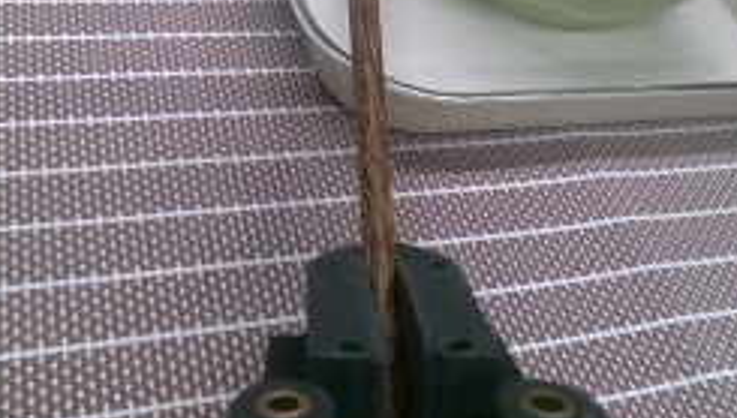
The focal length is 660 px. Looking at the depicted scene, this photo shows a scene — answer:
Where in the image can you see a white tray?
(576,73)

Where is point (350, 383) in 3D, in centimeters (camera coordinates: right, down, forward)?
(-0.2, 2.0, 7.5)

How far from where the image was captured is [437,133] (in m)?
0.16

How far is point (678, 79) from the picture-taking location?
18.9 centimetres

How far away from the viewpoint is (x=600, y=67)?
18.3 cm

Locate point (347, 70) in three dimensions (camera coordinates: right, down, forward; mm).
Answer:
(-4, -27, 130)

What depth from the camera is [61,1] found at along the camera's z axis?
5.97 inches

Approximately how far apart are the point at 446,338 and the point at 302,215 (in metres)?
0.06

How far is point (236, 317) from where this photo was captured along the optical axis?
11.7 cm

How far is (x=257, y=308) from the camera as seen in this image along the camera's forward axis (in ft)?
0.39

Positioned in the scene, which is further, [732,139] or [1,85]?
[732,139]

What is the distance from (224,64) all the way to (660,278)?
109 mm

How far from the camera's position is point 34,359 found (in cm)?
10.3

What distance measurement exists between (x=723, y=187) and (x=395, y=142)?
0.279 ft

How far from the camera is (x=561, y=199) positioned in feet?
0.51

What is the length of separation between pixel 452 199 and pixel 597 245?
34 millimetres

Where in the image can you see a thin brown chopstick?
[368,130]

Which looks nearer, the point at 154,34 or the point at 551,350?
the point at 551,350
